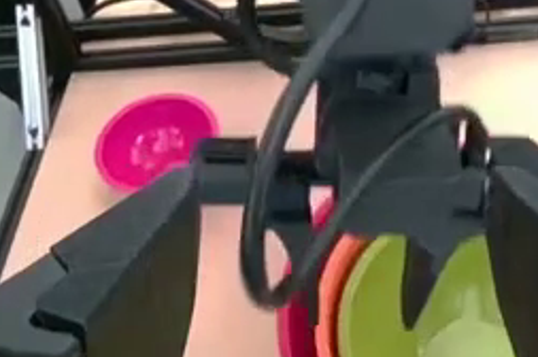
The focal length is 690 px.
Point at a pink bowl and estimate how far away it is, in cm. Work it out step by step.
Position in the image: (152, 139)
Edges: (96, 165), (210, 108)
Size in the image = sqrt((210 - 96)^2 + (165 - 108)^2) = 127 px
True size ≈ 12.2 cm
Depth = focal length * true size / size in the image = 690 * 12.2 / 127 = 66.3 cm
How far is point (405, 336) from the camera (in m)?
0.49
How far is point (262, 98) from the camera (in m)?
0.75
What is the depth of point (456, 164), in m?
0.29
